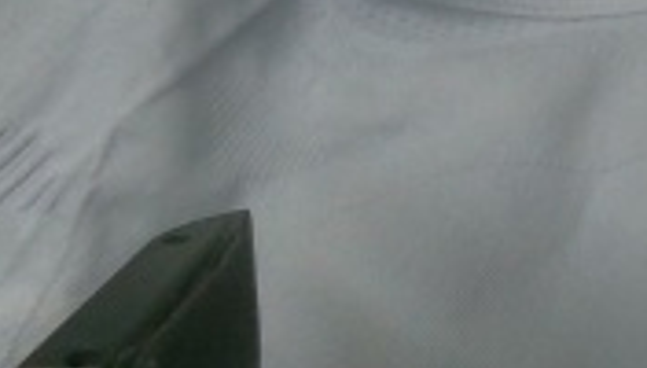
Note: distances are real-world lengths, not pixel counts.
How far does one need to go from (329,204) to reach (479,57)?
5.6 cm

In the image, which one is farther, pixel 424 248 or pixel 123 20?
pixel 123 20

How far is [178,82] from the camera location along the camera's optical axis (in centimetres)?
20.1

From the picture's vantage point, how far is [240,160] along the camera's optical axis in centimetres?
19.9

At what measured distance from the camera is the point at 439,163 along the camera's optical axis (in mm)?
189

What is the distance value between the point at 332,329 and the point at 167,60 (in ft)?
0.255

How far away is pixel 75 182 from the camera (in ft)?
0.638

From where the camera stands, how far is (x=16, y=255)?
19.0cm

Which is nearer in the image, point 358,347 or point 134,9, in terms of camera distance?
point 358,347

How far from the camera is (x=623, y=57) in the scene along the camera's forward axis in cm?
19.9

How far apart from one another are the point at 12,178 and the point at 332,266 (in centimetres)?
7.7

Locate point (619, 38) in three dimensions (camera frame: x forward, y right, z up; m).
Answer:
(0.202, 0.077, 0.038)

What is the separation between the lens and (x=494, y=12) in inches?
8.24

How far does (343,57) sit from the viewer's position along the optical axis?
211 millimetres

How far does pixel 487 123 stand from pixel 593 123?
2.6cm

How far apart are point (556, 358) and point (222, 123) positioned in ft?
0.320

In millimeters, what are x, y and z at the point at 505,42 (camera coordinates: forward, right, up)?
(205, 48, 37)

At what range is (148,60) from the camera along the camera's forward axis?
0.661 feet

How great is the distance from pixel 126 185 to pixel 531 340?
0.098 metres

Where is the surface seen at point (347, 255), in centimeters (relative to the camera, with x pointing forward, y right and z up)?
(18.0, 0.6, -1.6)
